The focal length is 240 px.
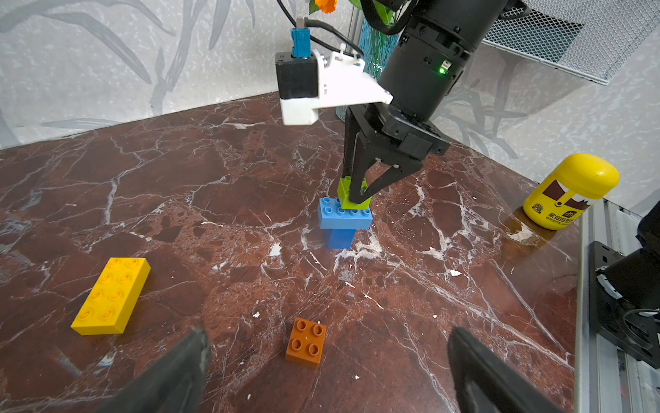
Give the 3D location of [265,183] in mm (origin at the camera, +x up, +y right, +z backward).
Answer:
(36, -105, -387)

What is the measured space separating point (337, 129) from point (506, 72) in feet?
1.44

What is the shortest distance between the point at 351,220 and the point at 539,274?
12.33 inches

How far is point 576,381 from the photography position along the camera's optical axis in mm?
266

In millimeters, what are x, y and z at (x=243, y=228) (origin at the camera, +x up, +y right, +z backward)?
(-28, -116, -319)

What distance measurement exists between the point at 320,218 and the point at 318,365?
141 mm

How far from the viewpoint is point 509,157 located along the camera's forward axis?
25.61 inches

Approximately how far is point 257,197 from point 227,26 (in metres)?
0.39

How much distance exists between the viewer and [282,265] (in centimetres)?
29.4

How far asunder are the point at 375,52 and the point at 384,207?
31.2cm

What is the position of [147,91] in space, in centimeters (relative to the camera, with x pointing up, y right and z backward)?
(20.8, -35.3, -45.5)

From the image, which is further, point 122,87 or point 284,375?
point 122,87

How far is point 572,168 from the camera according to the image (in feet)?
1.27

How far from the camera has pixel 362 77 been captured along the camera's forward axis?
19.5cm

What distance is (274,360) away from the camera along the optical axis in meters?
0.23

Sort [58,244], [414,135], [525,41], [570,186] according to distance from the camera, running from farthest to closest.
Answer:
[525,41] > [570,186] > [58,244] > [414,135]

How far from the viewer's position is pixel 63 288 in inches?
9.20

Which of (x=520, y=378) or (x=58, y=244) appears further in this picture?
(x=58, y=244)

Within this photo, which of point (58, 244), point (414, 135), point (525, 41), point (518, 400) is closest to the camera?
point (518, 400)

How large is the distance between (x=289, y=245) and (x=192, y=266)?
112 millimetres

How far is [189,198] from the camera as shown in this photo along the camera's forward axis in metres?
0.34

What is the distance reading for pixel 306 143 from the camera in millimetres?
488

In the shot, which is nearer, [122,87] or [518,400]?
[518,400]
